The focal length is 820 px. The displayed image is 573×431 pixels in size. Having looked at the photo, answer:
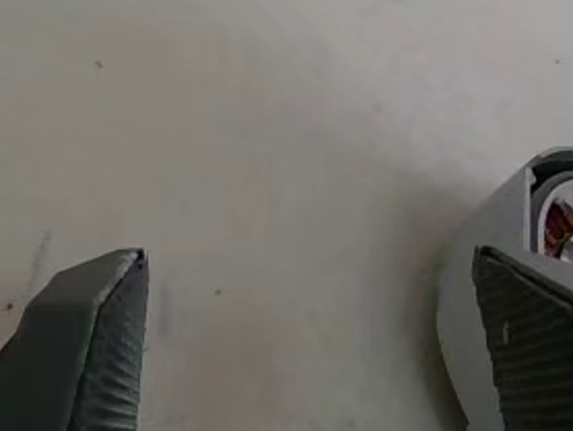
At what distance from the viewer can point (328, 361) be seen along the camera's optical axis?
0.149 meters

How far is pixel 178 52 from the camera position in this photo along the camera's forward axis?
0.180 meters

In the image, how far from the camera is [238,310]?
0.146 m

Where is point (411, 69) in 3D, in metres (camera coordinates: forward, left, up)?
(0.228, -0.034, 0.040)

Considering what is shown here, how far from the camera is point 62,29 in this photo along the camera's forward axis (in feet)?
0.538

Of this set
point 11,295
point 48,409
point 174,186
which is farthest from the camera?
point 174,186

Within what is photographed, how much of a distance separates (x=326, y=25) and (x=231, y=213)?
3.15 inches

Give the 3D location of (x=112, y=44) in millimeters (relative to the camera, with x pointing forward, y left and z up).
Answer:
(169, 37, 36)

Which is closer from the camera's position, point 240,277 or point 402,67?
point 240,277

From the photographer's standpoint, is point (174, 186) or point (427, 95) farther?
point (427, 95)

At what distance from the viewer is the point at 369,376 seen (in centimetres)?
15.2

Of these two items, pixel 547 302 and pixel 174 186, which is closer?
pixel 547 302

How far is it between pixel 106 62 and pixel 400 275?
7.5 centimetres

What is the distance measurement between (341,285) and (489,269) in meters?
0.055

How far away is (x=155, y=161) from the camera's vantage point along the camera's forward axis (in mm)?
155

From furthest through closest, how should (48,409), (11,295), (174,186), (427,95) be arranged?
(427,95) → (174,186) → (11,295) → (48,409)

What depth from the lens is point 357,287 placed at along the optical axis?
0.164 m

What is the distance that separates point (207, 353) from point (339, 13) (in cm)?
12.3

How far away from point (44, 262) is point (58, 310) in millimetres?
45

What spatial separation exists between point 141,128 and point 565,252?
3.48 inches

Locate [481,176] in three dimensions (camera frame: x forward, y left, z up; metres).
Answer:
(0.212, -0.049, 0.010)

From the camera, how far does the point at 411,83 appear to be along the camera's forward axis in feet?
0.732

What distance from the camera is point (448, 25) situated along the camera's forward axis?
0.256 m
